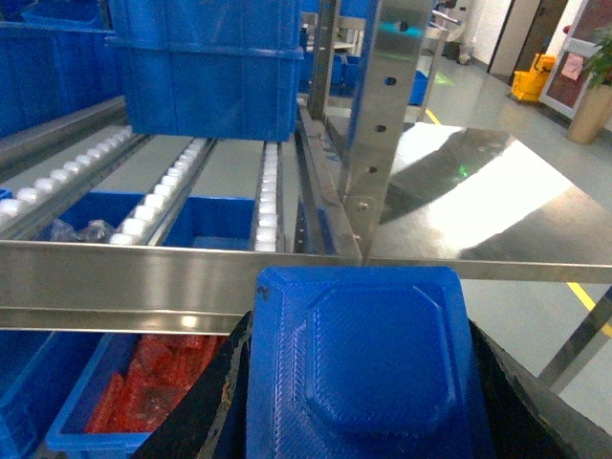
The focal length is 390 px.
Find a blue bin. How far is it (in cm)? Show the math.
Location: (211, 67)
Edges: (122, 70), (298, 70)
Size in the image = 298 − 122 = 176 px
True size ≈ 31.4 cm
Depth = focal length × true size / size in the image = 390 × 31.4 / 176 = 69.6 cm
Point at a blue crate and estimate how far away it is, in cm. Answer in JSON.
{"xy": [364, 372], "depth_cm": 7.0}
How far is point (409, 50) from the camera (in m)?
0.368
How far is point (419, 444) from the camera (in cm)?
6.6
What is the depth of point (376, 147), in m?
0.429
